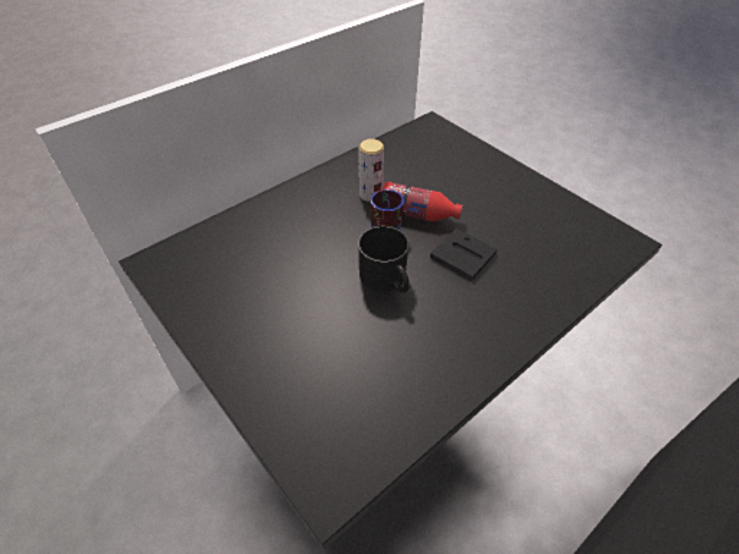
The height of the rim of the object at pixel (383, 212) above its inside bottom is 80 millimeters.
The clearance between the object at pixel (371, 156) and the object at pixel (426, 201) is 11 millimeters.
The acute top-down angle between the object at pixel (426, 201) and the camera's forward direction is 73 deg.
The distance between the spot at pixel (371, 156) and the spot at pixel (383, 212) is 133 millimeters.
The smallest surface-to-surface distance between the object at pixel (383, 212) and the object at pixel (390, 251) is 45 millimeters.
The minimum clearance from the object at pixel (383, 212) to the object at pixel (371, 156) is 62 millimeters.
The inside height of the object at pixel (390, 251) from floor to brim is 81 millimeters.
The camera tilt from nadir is 41 deg.
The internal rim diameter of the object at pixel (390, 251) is 90 millimeters.
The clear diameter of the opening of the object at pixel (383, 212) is 60 millimeters.
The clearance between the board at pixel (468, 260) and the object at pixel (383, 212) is 85 millimeters.
